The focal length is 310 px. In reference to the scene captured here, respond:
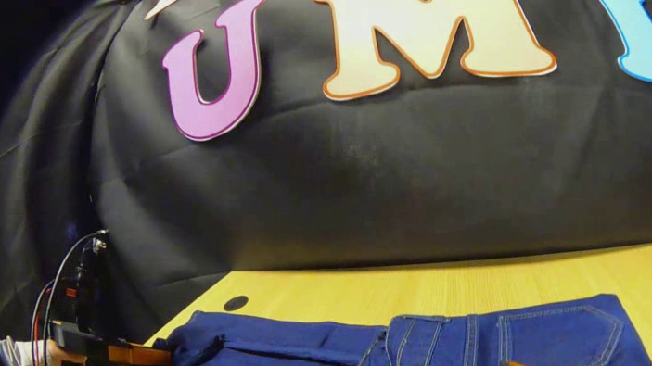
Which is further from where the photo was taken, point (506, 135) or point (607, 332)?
point (506, 135)

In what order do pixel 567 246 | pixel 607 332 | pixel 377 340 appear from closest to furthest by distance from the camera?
pixel 607 332 < pixel 377 340 < pixel 567 246

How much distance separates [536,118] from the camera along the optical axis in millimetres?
348

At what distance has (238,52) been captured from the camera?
49.6 cm

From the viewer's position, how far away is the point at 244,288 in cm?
59.5

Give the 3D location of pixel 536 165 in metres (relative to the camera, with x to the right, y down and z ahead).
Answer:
(0.305, -0.045, 0.361)

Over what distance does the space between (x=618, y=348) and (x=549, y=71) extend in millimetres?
429

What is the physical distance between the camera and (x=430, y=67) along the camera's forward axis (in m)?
0.401

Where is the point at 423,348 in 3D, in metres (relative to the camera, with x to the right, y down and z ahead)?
(0.085, 0.180, 0.230)

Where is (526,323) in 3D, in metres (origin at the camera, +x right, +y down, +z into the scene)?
(0.191, 0.154, 0.208)

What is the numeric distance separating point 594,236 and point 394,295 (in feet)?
1.206

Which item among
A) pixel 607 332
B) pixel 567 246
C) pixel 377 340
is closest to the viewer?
pixel 607 332

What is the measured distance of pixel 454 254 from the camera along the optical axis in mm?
453

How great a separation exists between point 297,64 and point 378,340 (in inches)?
18.98

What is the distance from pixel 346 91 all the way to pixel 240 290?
48.9 centimetres

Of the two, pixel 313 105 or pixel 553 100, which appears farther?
pixel 313 105

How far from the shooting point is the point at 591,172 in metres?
0.320

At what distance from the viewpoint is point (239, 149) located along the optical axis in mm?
549

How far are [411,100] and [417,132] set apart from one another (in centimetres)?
5.7

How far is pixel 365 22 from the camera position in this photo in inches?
16.83

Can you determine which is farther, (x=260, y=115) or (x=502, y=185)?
(x=260, y=115)

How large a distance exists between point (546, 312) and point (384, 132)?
1.176 feet

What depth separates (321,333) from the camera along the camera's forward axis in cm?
33.6
